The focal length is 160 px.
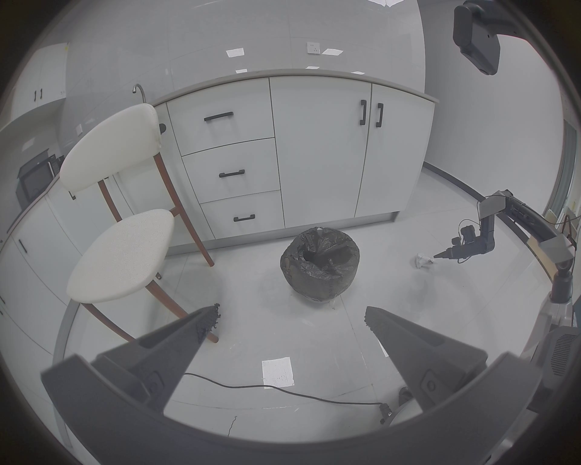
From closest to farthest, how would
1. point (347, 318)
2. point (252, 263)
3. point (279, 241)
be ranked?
point (347, 318) → point (252, 263) → point (279, 241)

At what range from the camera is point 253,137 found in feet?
1.70

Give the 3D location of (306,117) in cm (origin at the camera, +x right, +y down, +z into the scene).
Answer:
(5.9, -42.6, 49.9)

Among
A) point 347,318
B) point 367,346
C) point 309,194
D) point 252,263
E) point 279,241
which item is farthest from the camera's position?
point 279,241

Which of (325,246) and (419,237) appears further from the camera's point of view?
(419,237)

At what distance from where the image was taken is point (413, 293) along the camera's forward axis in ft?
1.91

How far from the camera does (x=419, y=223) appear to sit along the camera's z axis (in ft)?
3.15

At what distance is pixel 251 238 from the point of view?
896 millimetres

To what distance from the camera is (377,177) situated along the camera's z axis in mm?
705

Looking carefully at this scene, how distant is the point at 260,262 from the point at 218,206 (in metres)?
0.35

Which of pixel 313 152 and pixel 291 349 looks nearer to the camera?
pixel 291 349

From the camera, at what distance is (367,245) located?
0.84 m

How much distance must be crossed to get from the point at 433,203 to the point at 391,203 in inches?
32.82

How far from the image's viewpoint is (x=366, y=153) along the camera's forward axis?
2.018 ft

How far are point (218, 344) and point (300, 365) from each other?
1.054 ft

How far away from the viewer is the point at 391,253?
0.78 metres

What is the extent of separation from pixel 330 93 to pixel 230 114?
36.6 cm

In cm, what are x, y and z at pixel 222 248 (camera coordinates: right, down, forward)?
(-40.9, 8.9, 90.2)

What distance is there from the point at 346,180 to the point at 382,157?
21.3 centimetres

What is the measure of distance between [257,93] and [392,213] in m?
1.03

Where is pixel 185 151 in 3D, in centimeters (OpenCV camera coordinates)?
(-40.4, -31.6, 49.3)

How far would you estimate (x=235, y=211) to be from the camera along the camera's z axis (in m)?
0.71

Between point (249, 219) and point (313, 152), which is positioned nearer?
point (313, 152)
